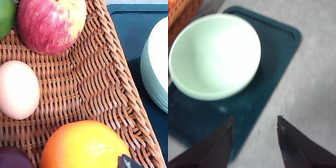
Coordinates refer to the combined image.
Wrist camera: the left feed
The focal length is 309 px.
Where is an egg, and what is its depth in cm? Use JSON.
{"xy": [16, 90], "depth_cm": 28.0}
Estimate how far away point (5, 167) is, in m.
0.228
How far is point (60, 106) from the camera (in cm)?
33.0
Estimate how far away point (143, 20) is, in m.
0.439
